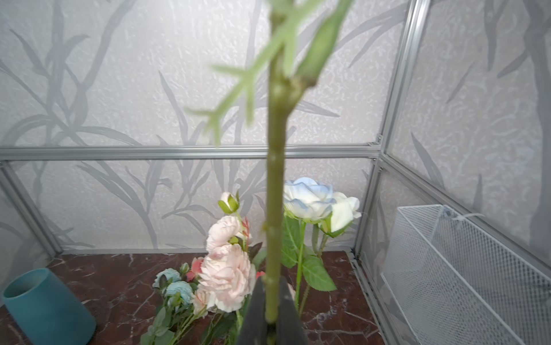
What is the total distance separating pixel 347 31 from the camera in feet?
1.598

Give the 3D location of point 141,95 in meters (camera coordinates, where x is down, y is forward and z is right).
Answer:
(-0.208, 0.553, -0.362)

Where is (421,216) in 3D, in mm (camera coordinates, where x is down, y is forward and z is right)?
(77, 378, 300)

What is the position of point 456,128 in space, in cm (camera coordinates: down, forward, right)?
(-8.4, 38.4, 37.4)

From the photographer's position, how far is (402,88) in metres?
0.516

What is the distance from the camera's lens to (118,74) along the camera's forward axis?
1.734 feet

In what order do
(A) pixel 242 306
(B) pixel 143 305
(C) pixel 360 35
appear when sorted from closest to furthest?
1. (A) pixel 242 306
2. (C) pixel 360 35
3. (B) pixel 143 305

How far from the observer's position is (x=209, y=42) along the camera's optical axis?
0.500 m

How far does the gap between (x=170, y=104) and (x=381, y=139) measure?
0.632 meters

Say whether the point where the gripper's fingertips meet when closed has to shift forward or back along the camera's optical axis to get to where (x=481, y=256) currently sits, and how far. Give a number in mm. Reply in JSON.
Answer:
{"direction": "forward", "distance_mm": 229}

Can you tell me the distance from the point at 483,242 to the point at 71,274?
112.9cm

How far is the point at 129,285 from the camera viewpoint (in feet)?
2.087

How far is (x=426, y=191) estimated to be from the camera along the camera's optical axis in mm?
429

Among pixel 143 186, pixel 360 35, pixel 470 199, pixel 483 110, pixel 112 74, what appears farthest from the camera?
pixel 143 186

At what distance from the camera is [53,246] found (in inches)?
29.67

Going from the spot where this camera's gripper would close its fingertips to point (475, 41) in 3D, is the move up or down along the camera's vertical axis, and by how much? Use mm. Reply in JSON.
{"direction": "up", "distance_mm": 273}

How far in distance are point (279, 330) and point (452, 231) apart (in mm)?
455

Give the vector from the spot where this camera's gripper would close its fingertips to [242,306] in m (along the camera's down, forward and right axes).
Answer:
(0.102, 0.145, -0.031)

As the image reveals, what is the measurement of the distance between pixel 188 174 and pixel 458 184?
0.708 m

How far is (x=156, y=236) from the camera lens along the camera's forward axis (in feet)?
2.524

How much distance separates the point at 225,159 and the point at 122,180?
365mm

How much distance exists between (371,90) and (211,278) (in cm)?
58.3

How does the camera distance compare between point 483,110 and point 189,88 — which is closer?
point 483,110

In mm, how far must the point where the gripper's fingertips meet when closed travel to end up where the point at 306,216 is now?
167

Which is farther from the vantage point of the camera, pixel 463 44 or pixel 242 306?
pixel 463 44

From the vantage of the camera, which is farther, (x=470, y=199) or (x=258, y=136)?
(x=258, y=136)

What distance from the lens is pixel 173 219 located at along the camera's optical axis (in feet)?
2.417
